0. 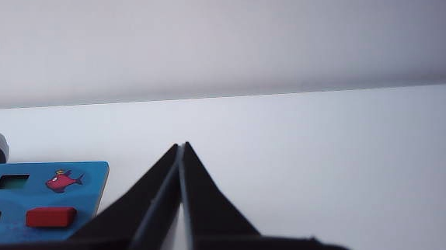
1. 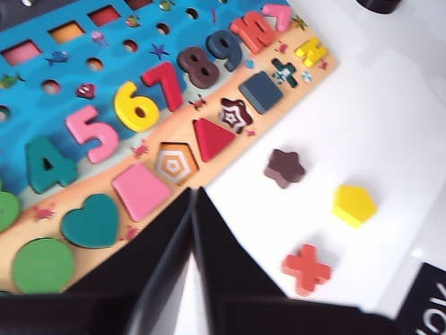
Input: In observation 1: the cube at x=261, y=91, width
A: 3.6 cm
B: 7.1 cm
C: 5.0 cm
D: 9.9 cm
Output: A
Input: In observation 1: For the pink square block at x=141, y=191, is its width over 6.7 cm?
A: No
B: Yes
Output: A
